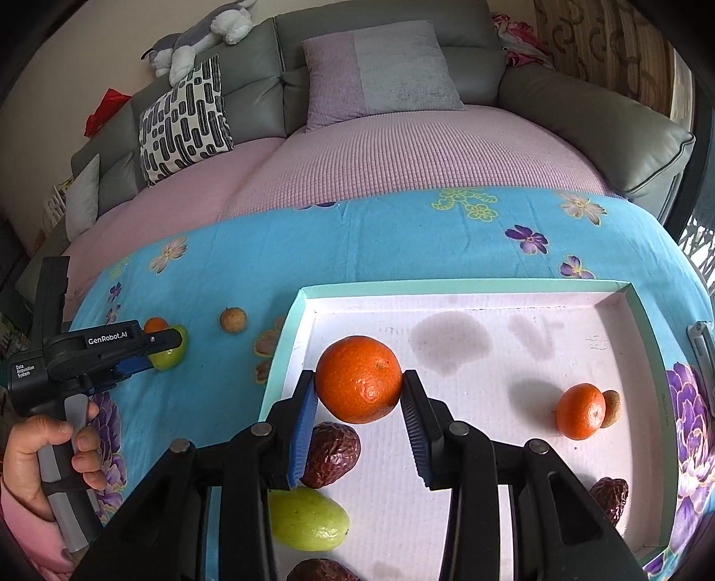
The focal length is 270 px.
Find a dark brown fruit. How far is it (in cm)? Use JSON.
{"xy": [334, 452], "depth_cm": 13.0}
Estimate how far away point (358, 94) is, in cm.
51.3
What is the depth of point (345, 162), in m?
0.401
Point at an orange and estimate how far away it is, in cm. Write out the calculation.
Position in the image: (358, 374)
Endpoints: (358, 335), (358, 423)
Size in the image = 423 - 335 = 88 px
Physical size ≈ 3.7 cm
Depth = focal length * physical size / size in the image = 270 * 3.7 / 88 = 11.4 cm
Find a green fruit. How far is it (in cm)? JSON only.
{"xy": [306, 521], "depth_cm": 10.6}
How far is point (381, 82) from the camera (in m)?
0.490
